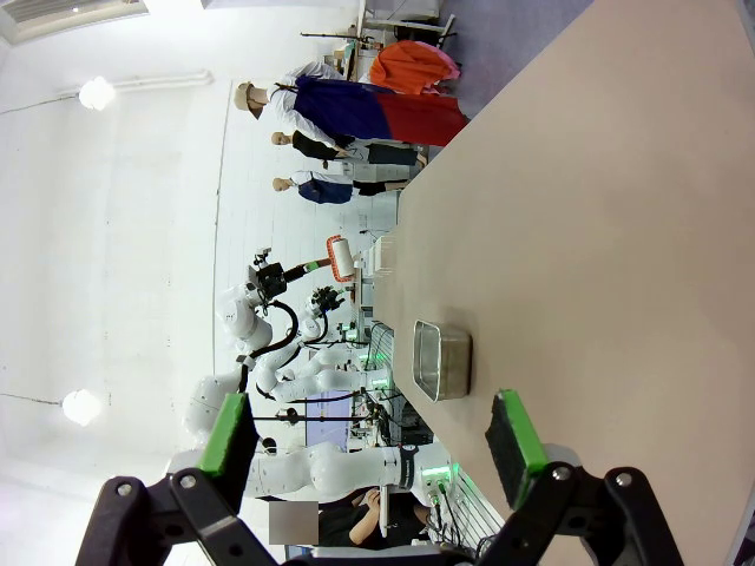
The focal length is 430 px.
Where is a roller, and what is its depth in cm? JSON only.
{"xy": [342, 262], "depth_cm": 117.9}
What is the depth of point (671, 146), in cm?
25.7
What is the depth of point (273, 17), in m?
3.65
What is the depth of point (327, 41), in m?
4.07
